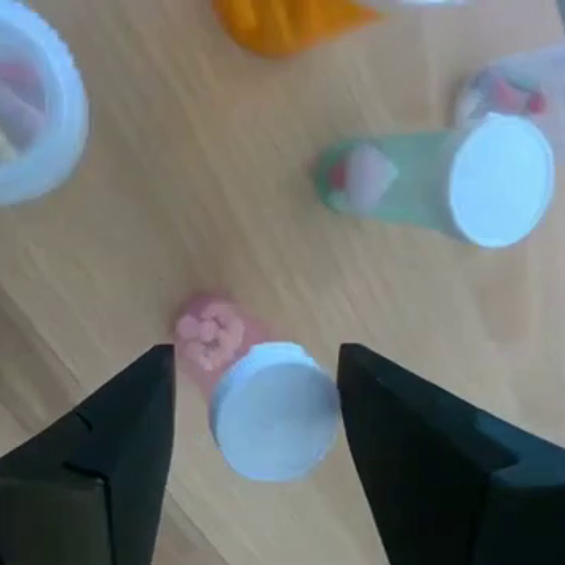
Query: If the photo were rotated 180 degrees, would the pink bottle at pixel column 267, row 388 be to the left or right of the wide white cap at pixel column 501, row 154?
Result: right
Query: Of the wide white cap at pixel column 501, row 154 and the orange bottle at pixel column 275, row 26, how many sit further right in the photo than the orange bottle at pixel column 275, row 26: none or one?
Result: one
